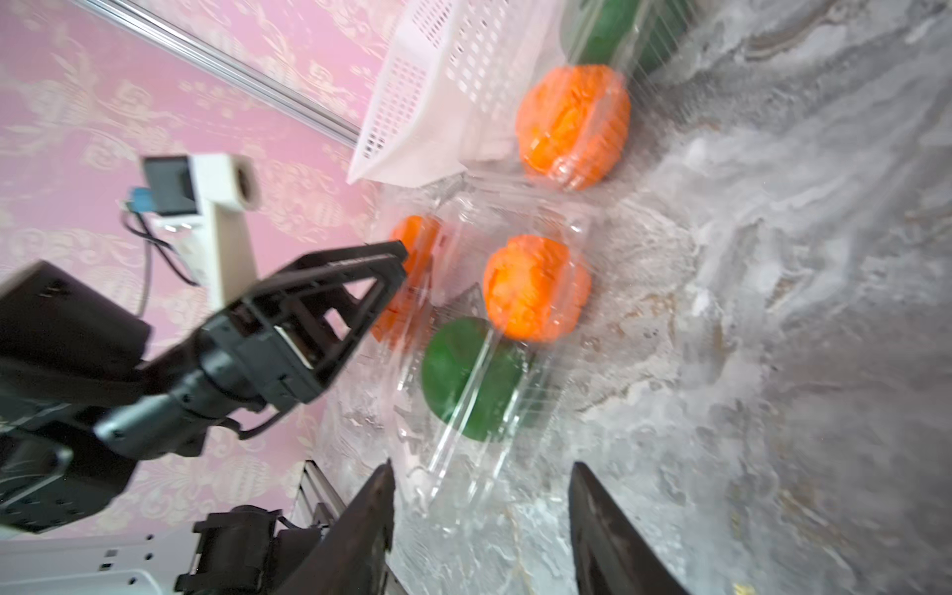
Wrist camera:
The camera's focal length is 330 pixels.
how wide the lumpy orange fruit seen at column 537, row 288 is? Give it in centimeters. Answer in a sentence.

A gripper closing on the lumpy orange fruit seen at column 537, row 288 needs an opening of about 6.2 centimeters.

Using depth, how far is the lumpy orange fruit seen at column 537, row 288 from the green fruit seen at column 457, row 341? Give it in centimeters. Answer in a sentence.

The lumpy orange fruit seen at column 537, row 288 and the green fruit seen at column 457, row 341 sit about 5.5 centimeters from each other.

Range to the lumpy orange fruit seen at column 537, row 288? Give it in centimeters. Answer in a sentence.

The distance between the lens and the lumpy orange fruit seen at column 537, row 288 is 18.5 centimeters.

